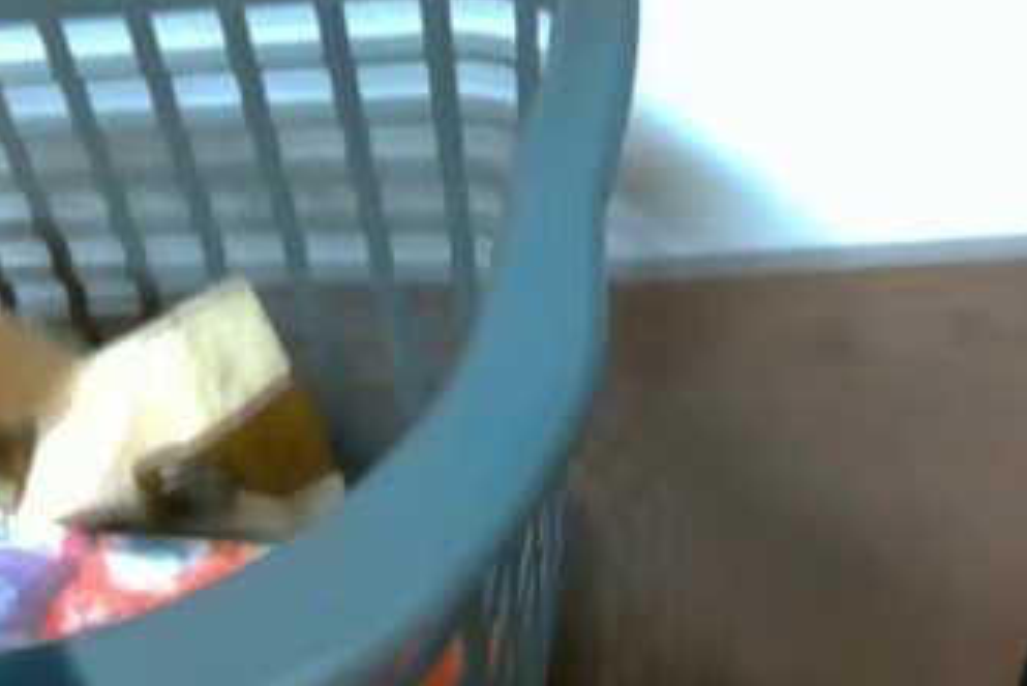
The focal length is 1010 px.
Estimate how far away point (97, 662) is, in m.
0.13
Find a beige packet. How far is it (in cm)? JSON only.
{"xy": [178, 445], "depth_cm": 36.3}
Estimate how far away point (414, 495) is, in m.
0.14
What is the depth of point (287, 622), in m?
0.13
